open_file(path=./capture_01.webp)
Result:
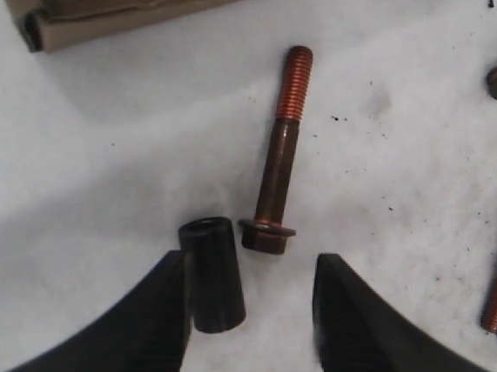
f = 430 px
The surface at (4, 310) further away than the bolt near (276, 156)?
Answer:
no
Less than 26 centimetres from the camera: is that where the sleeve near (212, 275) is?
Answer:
yes
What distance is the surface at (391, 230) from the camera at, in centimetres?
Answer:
17.8
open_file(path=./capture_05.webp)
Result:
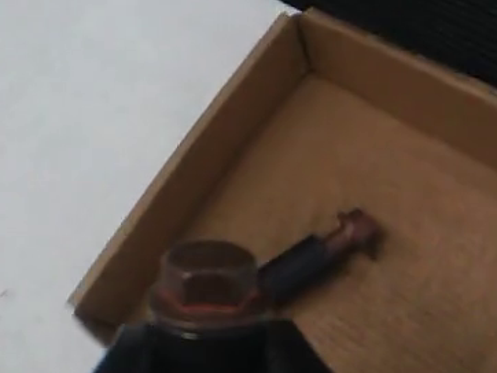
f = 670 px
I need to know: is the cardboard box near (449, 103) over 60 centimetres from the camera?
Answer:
no
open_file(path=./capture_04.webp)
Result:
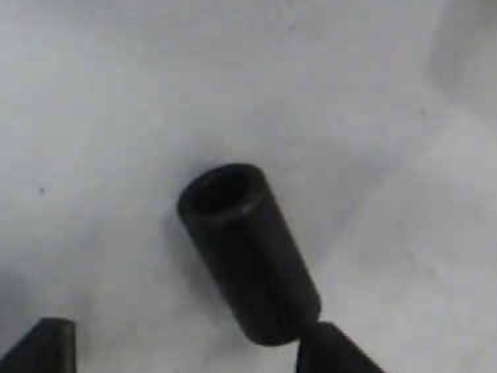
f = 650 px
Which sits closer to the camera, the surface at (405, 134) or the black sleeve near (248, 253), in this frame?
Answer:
black sleeve near (248, 253)
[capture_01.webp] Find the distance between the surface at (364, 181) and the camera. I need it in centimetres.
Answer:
17.1
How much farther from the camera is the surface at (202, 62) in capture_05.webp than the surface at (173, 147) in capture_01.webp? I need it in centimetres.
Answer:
20.5
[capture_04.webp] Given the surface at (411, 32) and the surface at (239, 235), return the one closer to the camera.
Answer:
surface at (239, 235)
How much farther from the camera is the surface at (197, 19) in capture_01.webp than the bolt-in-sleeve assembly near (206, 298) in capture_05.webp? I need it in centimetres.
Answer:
3.3
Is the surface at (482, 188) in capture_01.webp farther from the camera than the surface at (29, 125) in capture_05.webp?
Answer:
no
